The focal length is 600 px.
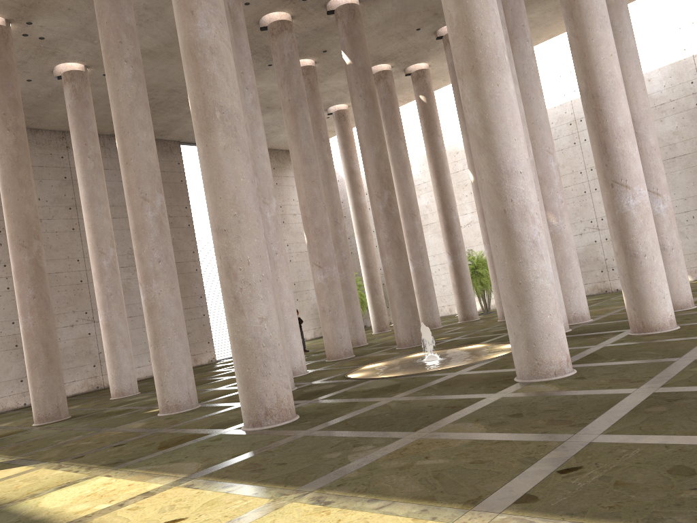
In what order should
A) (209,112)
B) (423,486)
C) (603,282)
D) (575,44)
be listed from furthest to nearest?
1. (603,282)
2. (575,44)
3. (209,112)
4. (423,486)

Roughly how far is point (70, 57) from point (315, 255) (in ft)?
31.9

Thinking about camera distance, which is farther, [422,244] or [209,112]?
[422,244]

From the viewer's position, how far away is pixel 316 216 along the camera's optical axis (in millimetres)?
17753

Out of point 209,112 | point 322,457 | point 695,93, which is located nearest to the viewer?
point 322,457

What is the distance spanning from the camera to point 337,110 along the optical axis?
27.6m

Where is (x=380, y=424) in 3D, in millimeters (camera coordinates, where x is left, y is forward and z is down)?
(-398, 7589, 2050)

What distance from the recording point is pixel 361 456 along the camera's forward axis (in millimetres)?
6206

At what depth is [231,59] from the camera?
371 inches

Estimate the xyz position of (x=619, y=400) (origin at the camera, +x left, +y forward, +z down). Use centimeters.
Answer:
(-295, 657, 151)

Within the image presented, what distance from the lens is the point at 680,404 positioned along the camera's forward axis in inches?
234

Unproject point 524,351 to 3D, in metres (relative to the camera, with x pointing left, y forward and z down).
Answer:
(-2.52, 8.64, 1.28)

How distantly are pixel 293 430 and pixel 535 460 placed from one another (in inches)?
158

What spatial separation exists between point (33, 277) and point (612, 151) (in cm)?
1365

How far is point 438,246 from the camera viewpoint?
1198 inches

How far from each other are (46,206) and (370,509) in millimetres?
22677

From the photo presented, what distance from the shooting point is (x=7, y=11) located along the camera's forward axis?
50.9 feet

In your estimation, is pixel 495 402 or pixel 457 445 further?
pixel 495 402

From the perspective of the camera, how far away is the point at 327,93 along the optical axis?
84.6ft

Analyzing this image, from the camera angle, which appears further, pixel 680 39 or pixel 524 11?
pixel 680 39

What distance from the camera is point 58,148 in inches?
954

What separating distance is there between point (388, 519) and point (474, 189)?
1784cm

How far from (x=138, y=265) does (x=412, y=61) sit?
612 inches
